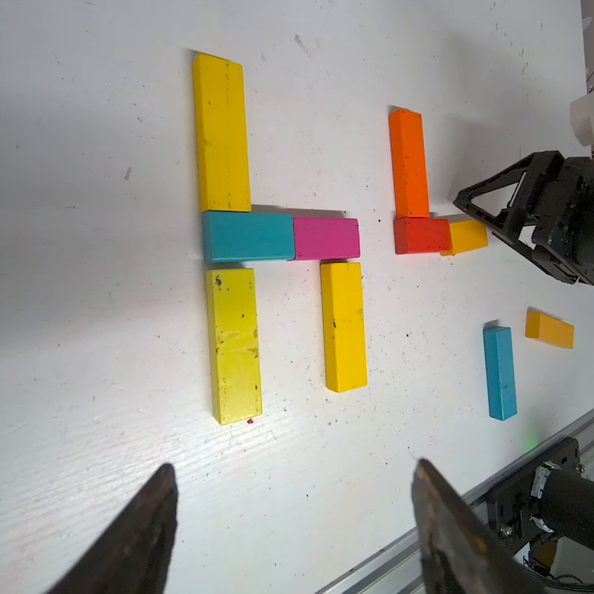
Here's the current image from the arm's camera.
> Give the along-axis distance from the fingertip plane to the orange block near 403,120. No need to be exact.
Around 10 inches to go.
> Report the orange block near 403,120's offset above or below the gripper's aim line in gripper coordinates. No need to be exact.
Shift 3 inches up.
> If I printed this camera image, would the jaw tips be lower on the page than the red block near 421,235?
Yes.
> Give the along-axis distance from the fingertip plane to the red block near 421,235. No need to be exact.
Around 9 inches to go.
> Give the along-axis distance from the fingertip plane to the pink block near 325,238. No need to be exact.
Around 7 inches to go.
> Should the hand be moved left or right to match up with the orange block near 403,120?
The orange block near 403,120? right.
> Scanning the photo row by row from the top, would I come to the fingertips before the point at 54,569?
Yes.
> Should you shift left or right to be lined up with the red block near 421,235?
Should be right.
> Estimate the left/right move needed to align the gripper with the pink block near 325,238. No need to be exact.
It's 1 inch right.
